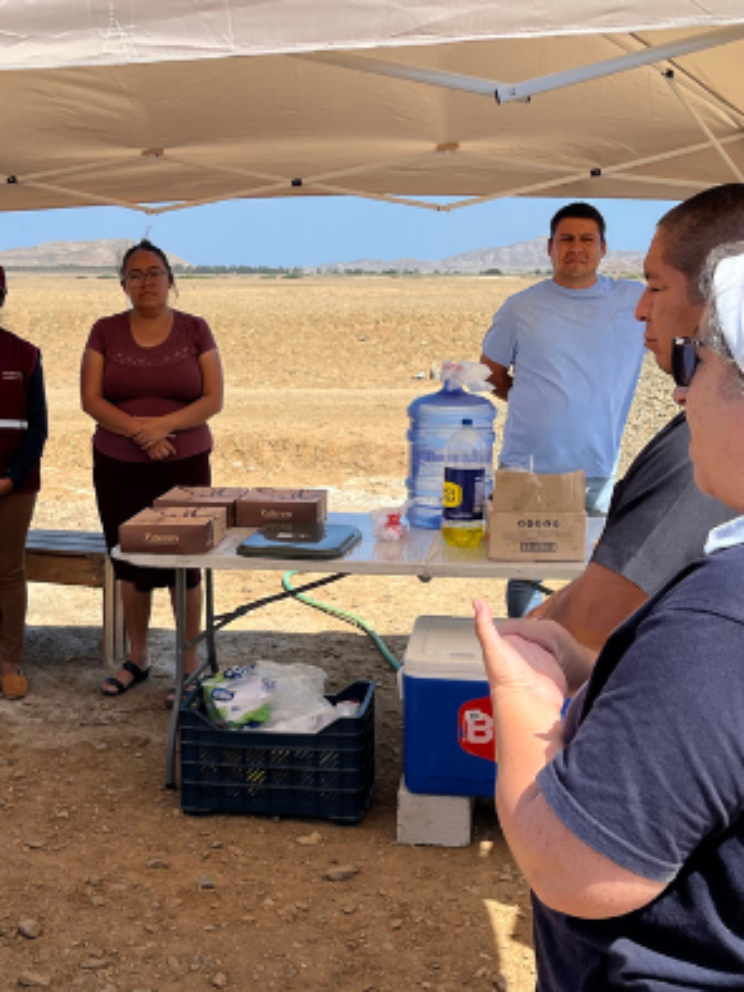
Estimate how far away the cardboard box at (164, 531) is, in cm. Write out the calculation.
Edge pixels: (118, 530), (225, 530)
Physical span ≈ 34.6 cm
Span in pixels = 225 - 118 = 107 px
Focal length ≈ 1330 px
Distance from the camera = focal length * physical span / span in pixels = 1330 * 34.6 / 107 = 430.1 cm
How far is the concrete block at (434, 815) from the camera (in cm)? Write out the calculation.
Edge pixels: (396, 815), (472, 815)
Physical span ≈ 24.6 cm
Span in pixels = 472 - 396 = 76 px
Distance from the camera = focal length * physical span / span in pixels = 1330 * 24.6 / 76 = 430.5 cm
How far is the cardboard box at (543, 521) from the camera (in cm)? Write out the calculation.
Edge pixels: (487, 516), (587, 516)
Physical span ≈ 31.4 cm
Span in pixels = 587 - 487 = 100 px
Distance from the camera = focal length * physical span / span in pixels = 1330 * 31.4 / 100 = 417.6 cm
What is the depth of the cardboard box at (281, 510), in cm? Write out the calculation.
Edge pixels: (235, 508), (328, 508)
Physical span ≈ 32.4 cm
Span in pixels = 328 - 235 = 93 px
Distance from the camera = focal length * physical span / span in pixels = 1330 * 32.4 / 93 = 463.4 cm
